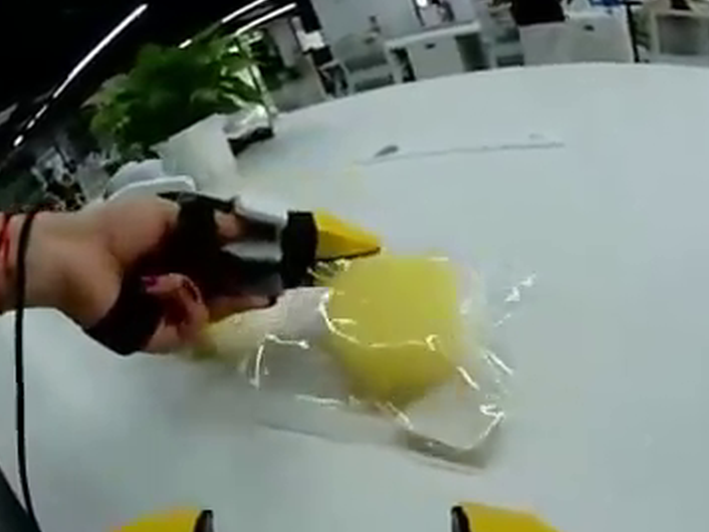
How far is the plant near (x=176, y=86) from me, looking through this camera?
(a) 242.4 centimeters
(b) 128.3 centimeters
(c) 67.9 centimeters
c
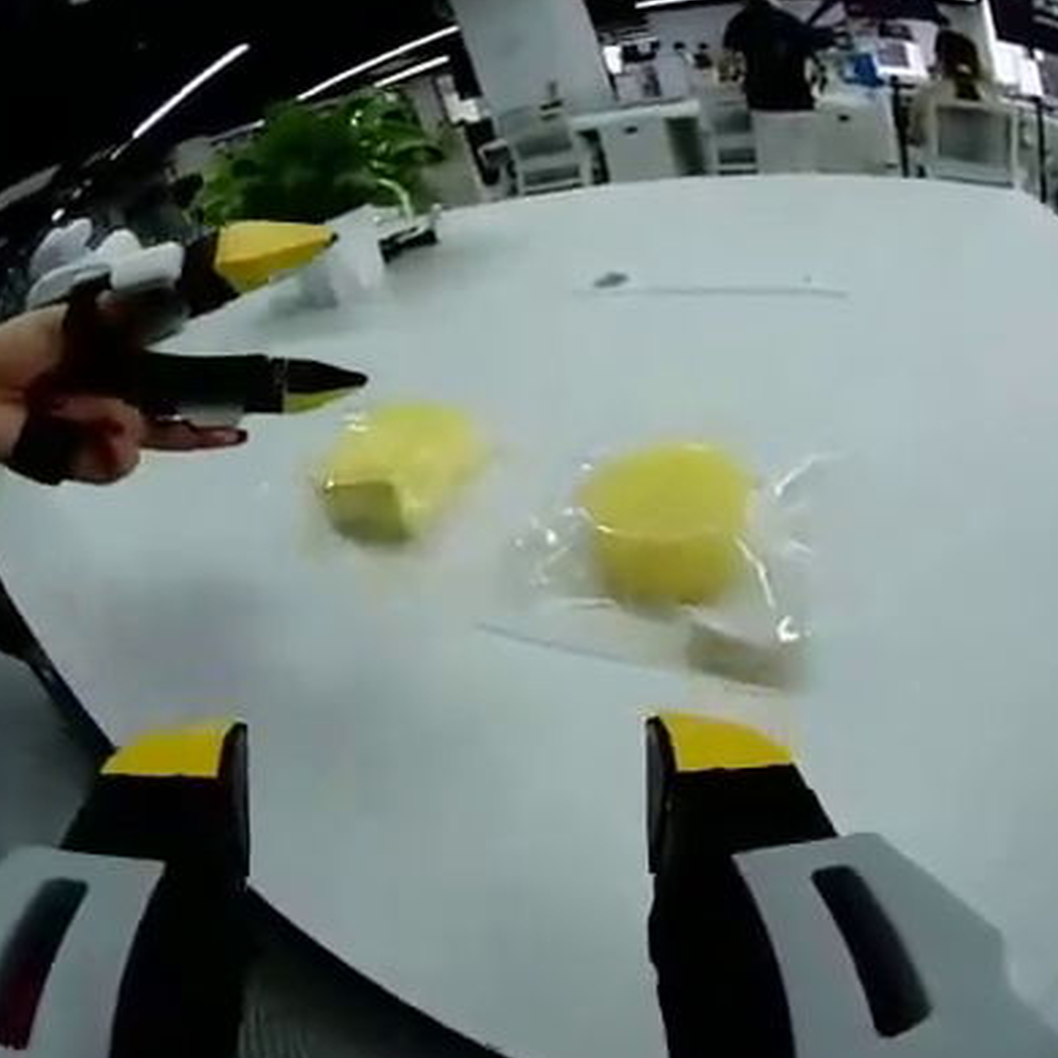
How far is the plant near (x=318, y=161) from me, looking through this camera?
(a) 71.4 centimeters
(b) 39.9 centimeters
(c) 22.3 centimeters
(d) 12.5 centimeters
a
